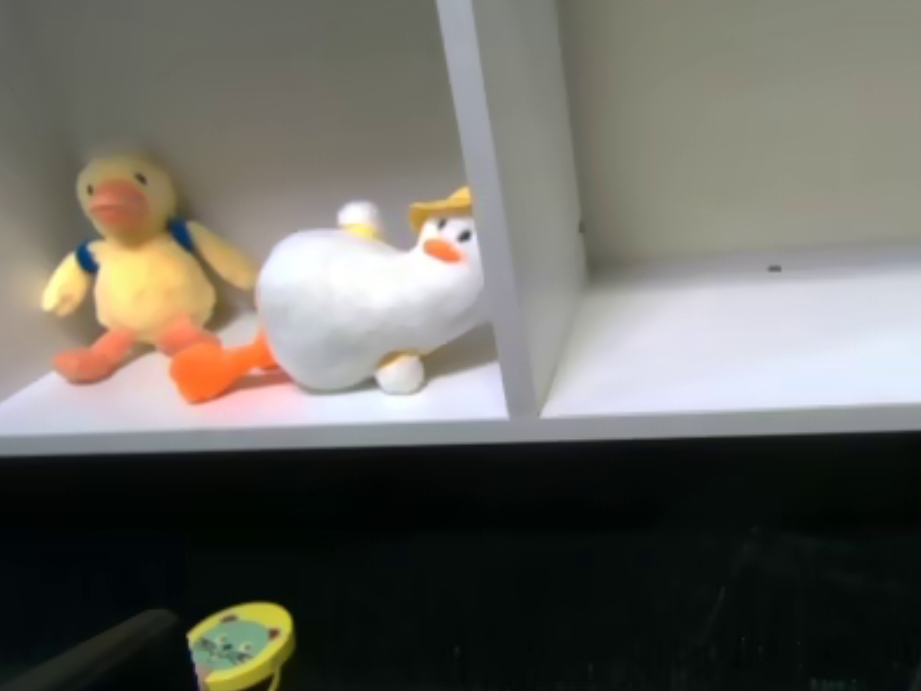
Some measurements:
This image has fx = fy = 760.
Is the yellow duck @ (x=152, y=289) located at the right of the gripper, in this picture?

No

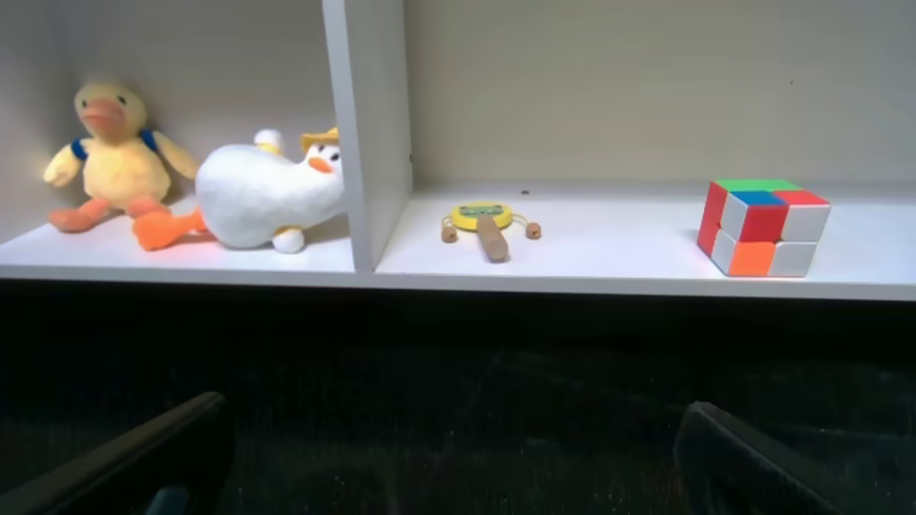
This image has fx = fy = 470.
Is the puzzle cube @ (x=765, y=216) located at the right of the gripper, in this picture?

Yes

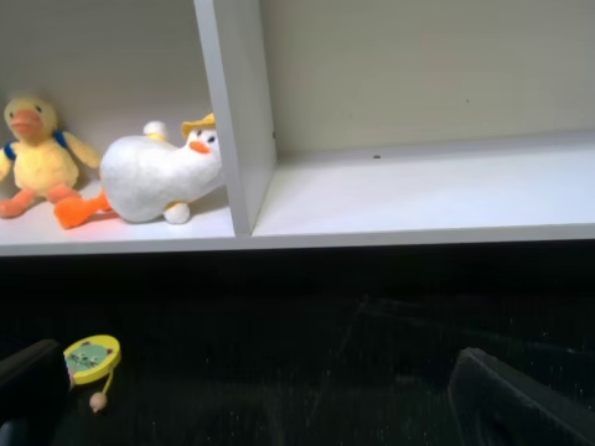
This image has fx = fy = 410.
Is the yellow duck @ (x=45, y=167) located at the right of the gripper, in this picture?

No

